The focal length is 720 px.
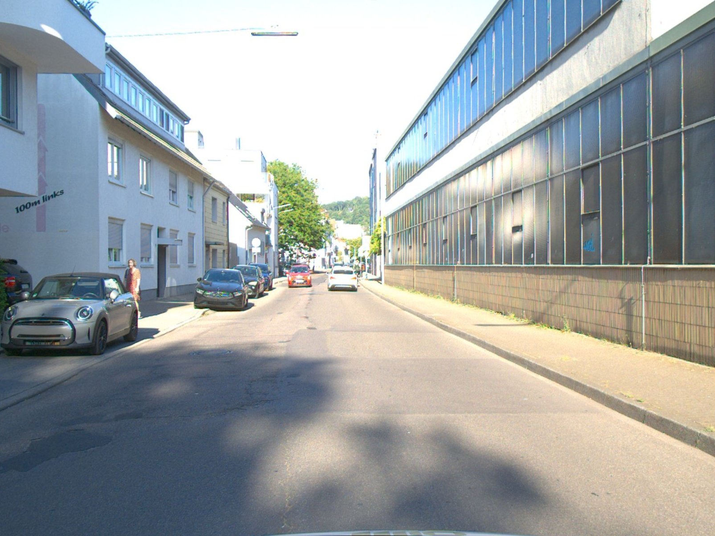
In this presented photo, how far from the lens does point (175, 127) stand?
35748mm

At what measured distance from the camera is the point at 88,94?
23533mm

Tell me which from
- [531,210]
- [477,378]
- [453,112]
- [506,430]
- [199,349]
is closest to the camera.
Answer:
[506,430]

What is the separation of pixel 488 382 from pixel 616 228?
16.2 ft

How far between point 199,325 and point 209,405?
1255 centimetres

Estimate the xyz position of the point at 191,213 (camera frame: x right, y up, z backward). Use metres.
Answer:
(-8.62, 2.71, -37.52)

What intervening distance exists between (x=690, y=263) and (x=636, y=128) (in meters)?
2.71

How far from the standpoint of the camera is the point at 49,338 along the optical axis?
42.0 ft

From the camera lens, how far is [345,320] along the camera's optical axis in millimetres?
20911

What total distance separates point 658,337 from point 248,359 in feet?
22.0

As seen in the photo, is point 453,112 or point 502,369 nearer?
point 502,369

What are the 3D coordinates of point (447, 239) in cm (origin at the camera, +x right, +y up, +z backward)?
(361, 109, -2880)

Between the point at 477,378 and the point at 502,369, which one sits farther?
the point at 502,369

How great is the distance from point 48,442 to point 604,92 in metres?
11.2

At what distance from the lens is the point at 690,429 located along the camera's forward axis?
21.5 ft

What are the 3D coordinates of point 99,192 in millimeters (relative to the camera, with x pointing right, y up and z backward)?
(-8368, 2347, -23574)

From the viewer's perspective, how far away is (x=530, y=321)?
17638 mm

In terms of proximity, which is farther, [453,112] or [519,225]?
[453,112]

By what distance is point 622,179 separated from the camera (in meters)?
12.7

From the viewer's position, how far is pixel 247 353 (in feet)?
43.0

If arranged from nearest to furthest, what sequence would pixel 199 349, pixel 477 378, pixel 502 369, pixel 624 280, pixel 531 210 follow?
pixel 477 378 < pixel 502 369 < pixel 624 280 < pixel 199 349 < pixel 531 210

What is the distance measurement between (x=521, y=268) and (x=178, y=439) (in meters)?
13.3

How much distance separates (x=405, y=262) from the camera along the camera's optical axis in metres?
41.6
